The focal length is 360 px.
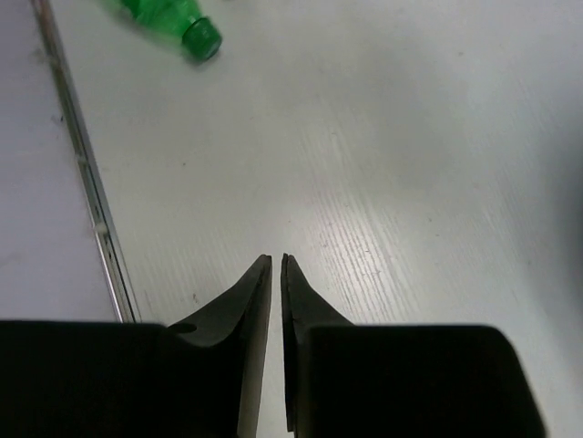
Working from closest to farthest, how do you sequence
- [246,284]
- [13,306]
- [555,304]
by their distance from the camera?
[246,284] < [13,306] < [555,304]

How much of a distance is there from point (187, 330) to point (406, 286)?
0.792 feet

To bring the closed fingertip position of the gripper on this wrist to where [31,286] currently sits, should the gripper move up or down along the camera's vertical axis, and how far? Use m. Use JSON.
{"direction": "down", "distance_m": 0.030}

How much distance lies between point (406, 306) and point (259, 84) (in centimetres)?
22.4

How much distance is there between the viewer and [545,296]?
0.289 m

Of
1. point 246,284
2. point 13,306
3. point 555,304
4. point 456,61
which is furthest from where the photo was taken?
point 456,61

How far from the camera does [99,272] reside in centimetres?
27.3

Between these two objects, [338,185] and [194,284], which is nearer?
[194,284]

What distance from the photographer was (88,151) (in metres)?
0.292

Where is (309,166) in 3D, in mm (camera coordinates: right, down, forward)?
(15, -48, 299)

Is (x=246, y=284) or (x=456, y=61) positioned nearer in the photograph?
(x=246, y=284)

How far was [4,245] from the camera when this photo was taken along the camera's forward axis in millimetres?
273

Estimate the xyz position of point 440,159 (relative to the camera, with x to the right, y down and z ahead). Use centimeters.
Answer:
(12.8, -5.6, 30.7)

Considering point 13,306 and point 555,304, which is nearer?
point 13,306

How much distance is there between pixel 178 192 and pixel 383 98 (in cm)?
19.5

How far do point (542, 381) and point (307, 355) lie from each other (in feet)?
1.087

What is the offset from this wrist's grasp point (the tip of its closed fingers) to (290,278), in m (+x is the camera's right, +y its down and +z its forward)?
(0.006, 0.001, -0.033)

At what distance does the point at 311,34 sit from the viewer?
1.059ft

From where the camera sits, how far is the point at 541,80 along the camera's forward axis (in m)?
0.326

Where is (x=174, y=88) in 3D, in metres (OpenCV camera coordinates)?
(-0.101, -0.118, 0.307)

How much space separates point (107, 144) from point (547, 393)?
0.405 meters

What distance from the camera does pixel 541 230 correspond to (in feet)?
0.982

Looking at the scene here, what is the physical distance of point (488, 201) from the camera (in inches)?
11.88

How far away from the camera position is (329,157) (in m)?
0.302

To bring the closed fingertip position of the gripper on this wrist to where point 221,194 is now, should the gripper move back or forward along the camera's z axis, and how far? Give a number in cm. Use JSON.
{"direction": "forward", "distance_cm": 14.2}

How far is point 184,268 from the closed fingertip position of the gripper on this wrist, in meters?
0.152

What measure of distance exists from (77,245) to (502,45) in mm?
412
